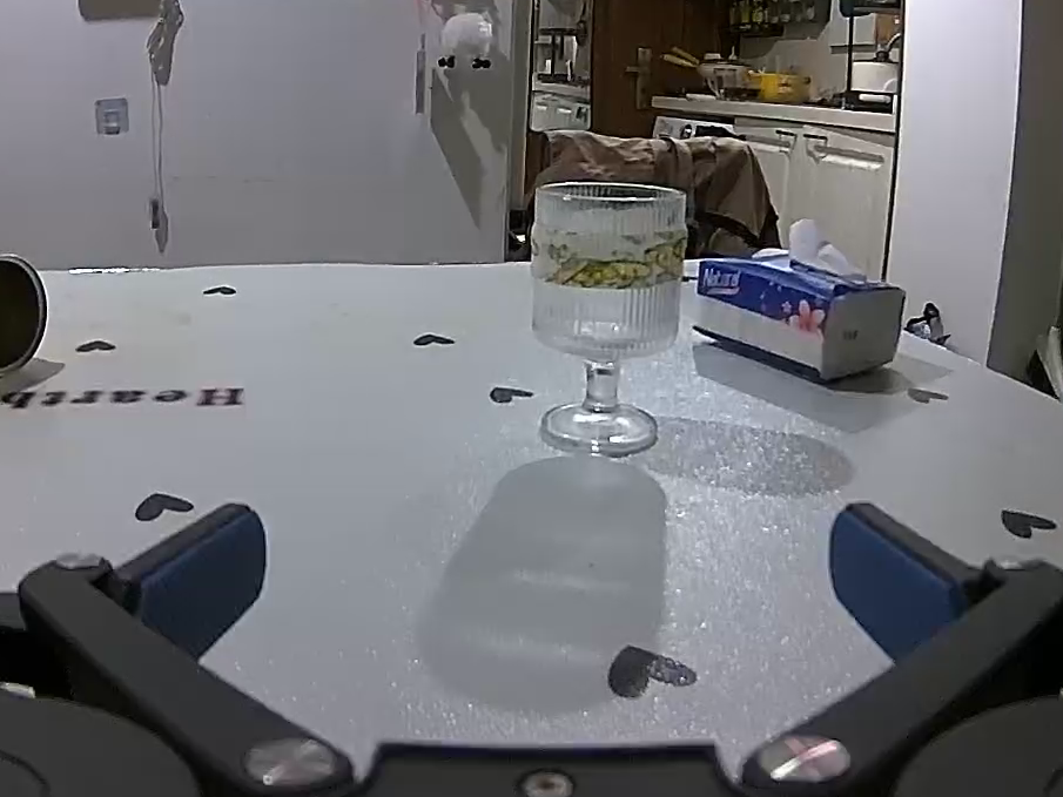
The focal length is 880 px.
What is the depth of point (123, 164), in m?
1.268
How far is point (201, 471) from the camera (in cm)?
36.5
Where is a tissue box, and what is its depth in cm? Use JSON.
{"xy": [819, 324], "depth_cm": 51.2}
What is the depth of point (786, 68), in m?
3.318
